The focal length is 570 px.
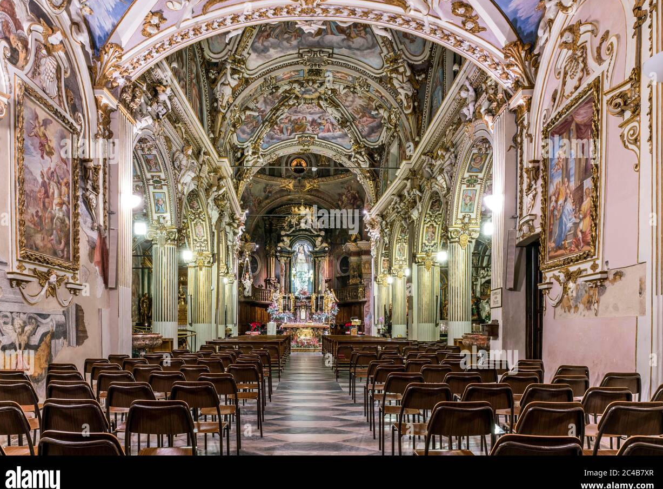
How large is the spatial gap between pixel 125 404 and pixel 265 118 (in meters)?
22.2

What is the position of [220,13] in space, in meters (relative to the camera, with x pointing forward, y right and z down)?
(11.02, -2.14, -4.46)

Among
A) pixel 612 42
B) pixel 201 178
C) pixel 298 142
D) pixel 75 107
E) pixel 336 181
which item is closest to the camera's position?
pixel 612 42

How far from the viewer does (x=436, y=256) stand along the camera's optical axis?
20.7 metres

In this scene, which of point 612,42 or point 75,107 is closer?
point 612,42

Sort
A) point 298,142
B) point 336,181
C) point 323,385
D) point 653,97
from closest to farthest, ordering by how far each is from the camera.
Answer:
point 653,97
point 323,385
point 298,142
point 336,181

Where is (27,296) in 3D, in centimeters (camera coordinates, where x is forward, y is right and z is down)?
(763, -407, 69)

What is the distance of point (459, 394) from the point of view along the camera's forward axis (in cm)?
588

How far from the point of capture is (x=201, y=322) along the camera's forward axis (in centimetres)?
2206

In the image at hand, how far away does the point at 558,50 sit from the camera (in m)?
9.17

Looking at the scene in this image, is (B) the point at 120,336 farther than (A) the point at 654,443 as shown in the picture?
Yes

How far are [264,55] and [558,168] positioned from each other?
1432 cm

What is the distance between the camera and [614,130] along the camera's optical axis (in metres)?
7.15

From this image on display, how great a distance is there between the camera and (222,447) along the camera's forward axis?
5736 mm

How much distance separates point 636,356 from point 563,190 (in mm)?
3086

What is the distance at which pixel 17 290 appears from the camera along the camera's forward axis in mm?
7411

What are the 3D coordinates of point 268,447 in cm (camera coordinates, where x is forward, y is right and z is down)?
(587, -64, 209)

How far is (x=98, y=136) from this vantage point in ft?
33.8

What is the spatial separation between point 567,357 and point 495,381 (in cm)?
263

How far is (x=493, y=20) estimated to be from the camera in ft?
33.8

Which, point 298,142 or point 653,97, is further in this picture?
point 298,142

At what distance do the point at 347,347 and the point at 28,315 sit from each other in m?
8.83

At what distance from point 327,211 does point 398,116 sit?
1795 cm
